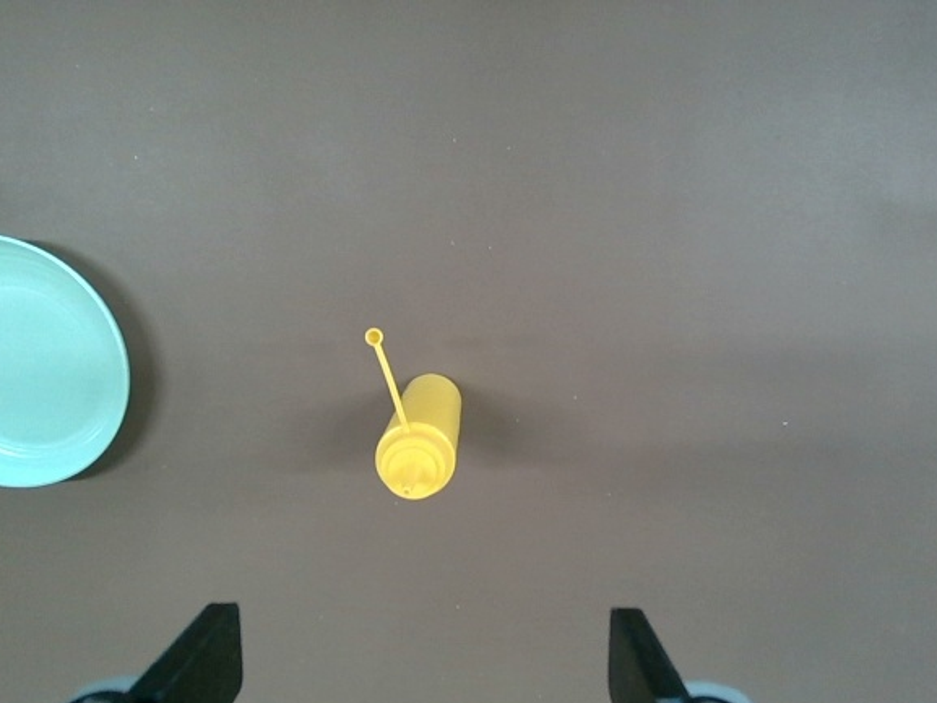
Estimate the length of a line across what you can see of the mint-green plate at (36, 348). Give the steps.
Physical size ≈ 18.9 cm
Opposite edges: (38, 249), (38, 484)
Size in the image = 484 - 249 = 235 px
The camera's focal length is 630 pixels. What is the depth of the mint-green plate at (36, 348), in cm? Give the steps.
Depth = focal length * physical size / size in the image = 630 * 18.9 / 235 = 50.7 cm
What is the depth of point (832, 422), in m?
0.504
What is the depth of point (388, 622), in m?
0.553
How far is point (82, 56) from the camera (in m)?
0.449
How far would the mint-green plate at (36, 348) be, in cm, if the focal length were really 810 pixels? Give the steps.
Depth = focal length * physical size / size in the image = 810 * 18.9 / 235 = 65.1 cm
